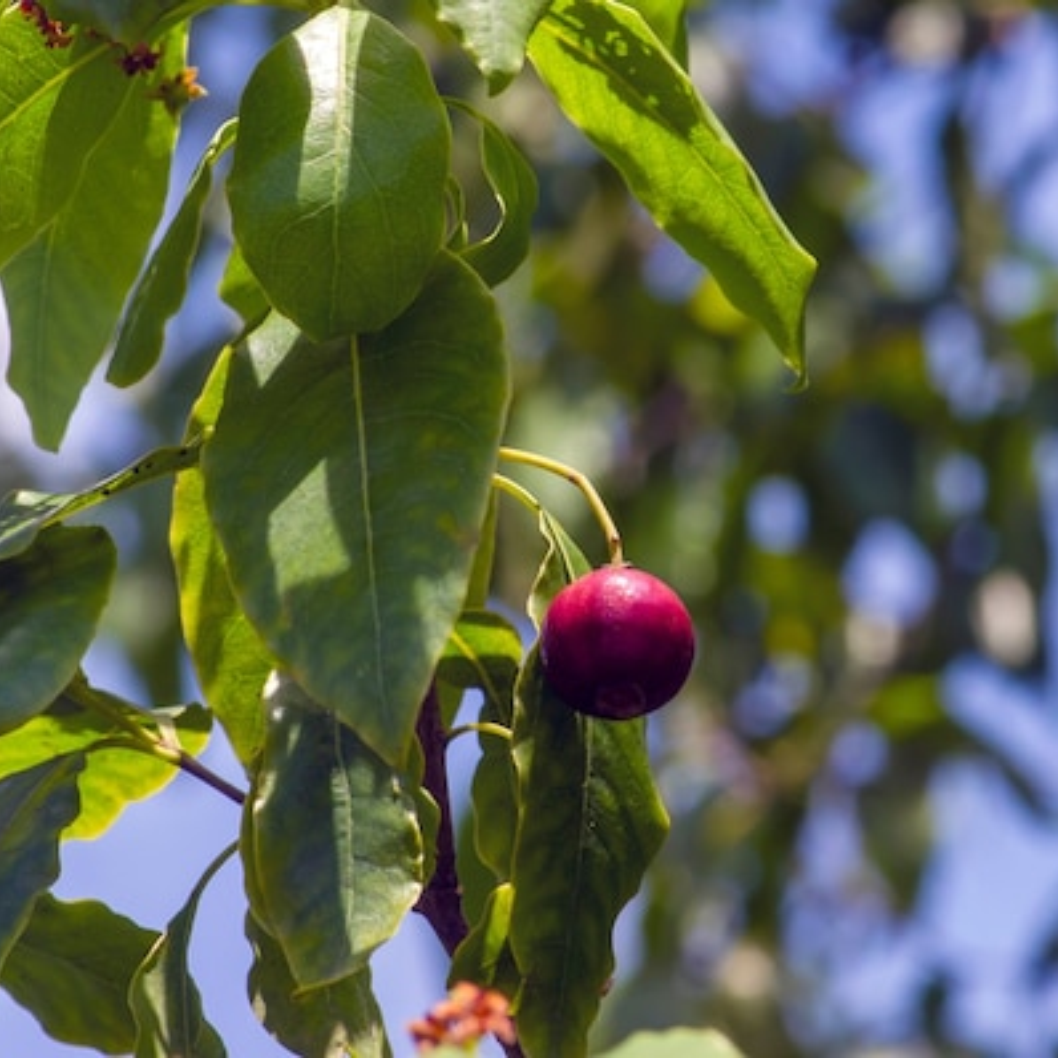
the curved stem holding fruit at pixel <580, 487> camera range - 417 millimeters
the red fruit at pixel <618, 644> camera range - 399 millimeters
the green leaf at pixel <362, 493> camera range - 384 millimeters
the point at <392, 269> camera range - 392 millimeters
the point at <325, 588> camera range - 376 millimeters
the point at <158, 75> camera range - 434 millimeters
